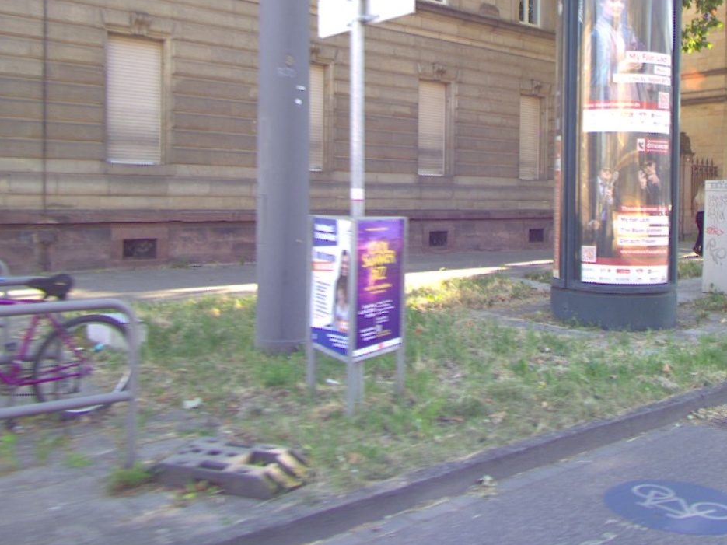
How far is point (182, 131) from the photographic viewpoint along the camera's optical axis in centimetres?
1363

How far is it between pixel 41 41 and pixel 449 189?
29.8 feet

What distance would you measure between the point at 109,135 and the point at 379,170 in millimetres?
5632

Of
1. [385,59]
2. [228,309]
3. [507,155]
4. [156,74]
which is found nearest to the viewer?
[228,309]

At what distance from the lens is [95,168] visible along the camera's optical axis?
1282 cm

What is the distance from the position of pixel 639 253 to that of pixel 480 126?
32.7 feet

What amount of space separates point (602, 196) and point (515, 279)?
3.49 meters

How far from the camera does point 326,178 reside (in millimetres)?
15589

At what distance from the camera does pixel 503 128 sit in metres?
18.6

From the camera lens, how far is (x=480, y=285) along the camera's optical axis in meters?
11.0

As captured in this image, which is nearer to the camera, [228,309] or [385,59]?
[228,309]

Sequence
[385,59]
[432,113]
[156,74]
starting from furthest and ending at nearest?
[432,113] > [385,59] > [156,74]

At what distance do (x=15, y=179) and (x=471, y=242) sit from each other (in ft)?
32.5

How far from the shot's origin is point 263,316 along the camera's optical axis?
6655 millimetres

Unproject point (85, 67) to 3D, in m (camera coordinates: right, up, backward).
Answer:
(-4.48, 3.20, -12.57)

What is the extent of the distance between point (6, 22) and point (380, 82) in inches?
287

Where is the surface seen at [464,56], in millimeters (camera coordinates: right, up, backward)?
(2380, 4851, -17636)

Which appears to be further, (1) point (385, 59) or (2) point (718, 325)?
(1) point (385, 59)

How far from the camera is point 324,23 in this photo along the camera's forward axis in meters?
5.36

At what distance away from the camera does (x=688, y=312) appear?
9.79 m

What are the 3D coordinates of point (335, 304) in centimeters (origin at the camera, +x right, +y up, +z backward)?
(-18, -20, -517)

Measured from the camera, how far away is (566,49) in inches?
350

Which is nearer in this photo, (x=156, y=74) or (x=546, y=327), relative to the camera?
(x=546, y=327)
